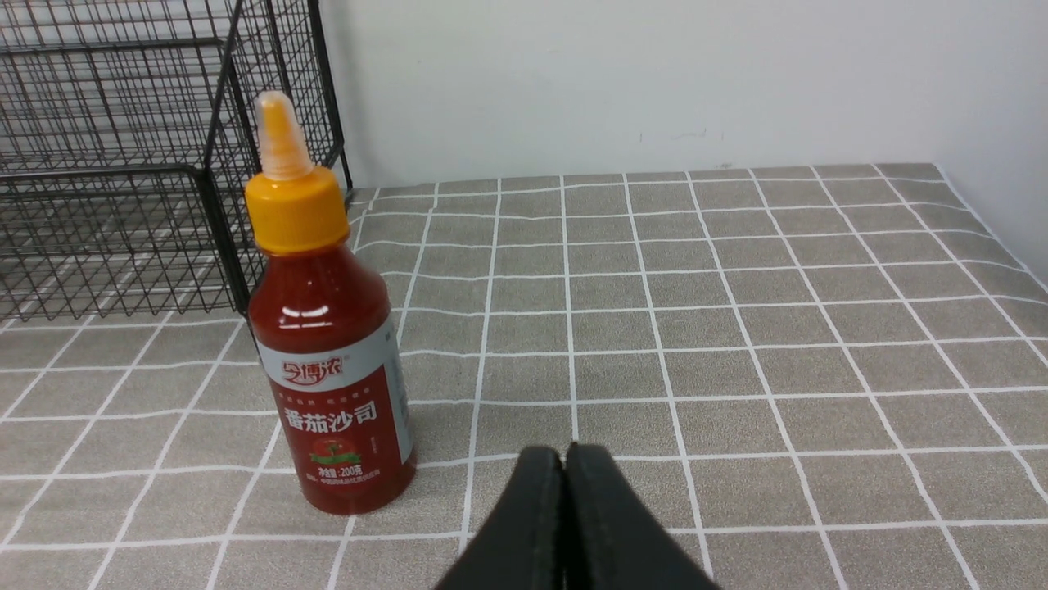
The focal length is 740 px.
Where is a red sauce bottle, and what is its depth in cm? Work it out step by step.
Position in the image: (318, 310)
Endpoints: (249, 321), (383, 282)
Apparent span = sqrt((383 - 249)^2 + (321 - 282)^2) = 140 px
Physical span ≈ 5.1 cm
Depth = focal length * physical span / apparent span = 740 * 5.1 / 140 = 27.0 cm
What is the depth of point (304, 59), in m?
0.514
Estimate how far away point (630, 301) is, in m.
0.453
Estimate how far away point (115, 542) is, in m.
0.316
